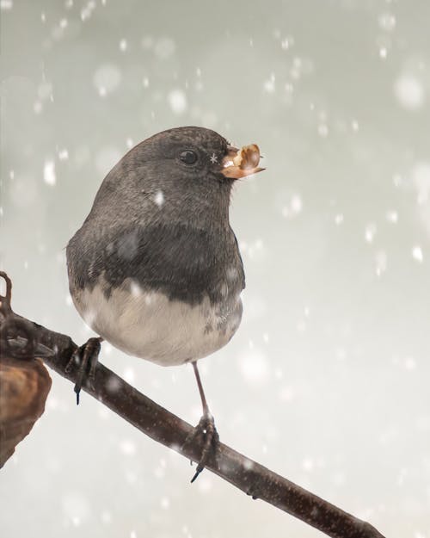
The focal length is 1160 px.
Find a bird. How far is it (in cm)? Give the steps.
Position in the image: (164, 256)
Edges: (182, 126), (195, 475)
Size in the image = √((195 − 182)² + (475 − 126)²) = 349 px
Actual size ≈ 12.2 cm
Depth = focal length × actual size / size in the image = 1160 × 12.2 / 349 = 40.6 cm
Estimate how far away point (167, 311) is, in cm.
39.6
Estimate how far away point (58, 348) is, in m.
0.391
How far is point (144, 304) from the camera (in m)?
0.395
